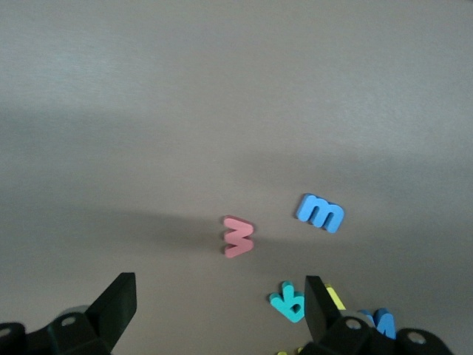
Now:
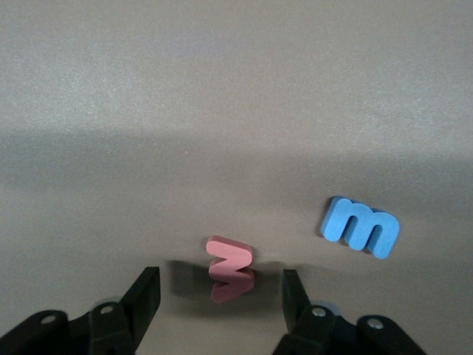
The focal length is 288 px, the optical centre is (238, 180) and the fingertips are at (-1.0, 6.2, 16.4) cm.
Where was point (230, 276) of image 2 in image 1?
[238, 241]
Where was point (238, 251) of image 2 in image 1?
[244, 225]
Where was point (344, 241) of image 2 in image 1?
[310, 221]
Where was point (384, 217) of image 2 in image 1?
[335, 208]
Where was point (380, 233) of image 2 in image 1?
[332, 217]
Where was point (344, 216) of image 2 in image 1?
[311, 206]
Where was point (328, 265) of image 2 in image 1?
[299, 236]
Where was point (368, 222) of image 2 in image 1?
[325, 211]
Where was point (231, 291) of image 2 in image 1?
[238, 250]
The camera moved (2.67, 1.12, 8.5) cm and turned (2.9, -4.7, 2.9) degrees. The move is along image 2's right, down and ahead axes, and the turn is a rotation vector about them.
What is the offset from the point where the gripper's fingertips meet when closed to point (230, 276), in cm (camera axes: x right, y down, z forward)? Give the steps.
Same point in image 1: (238, 241)
Lens distortion: small
With the camera's turn undone = (238, 241) rotated by (-2.9, 4.7, -2.9) degrees = (265, 256)
Parallax in x = 265 − 230 = 35 px
Pixels from centre = 265 − 238 = 27 px
Depth = (focal length × move right − pixels from centre × move ahead) / parallax = (288 × 2.67 − 27 × 8.5) / 35 = (768.96 − 229.5) / 35 = 539.46 / 35 = 15.4 cm
Right of the camera = (x − centre x) × depth / focal length = (230 − 238) × 15.4 / 288 = -0.4 cm
Down from the camera = (y − centre y) × depth / focal length = (276 − 180) × 15.4 / 288 = 5.1 cm
Offset = (right, down, depth) − fingertips = (-0.4, 5.1, 15.4) − (-1.0, 6.2, 16.4) = (0.6, -1.1, -1.0) cm
If I closed now, would that point be between the fingertips? maybe
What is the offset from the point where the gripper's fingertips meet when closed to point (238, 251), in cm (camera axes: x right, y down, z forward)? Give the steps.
Same point in image 1: (244, 225)
Lens distortion: small
With the camera's turn undone = (244, 225) rotated by (-2.9, 4.7, -2.9) degrees = (271, 239)
Parallax in x = 271 − 238 = 33 px
Pixels from centre = 271 − 238 = 33 px
Depth = (focal length × move right − pixels from centre × move ahead) / parallax = (288 × 2.67 − 33 × 8.5) / 33 = (768.96 − 280.5) / 33 = 488.46 / 33 = 14.8 cm
Right of the camera = (x − centre x) × depth / focal length = (238 − 238) × 14.8 / 288 = 0.0 cm
Down from the camera = (y − centre y) × depth / focal length = (251 − 180) × 14.8 / 288 = 3.6 cm
Offset = (right, down, depth) − fingertips = (0.0, 3.6, 14.8) − (-1.0, 6.2, 16.4) = (1.0, -2.6, -1.6) cm
If I closed now, would that point be between the fingertips? no
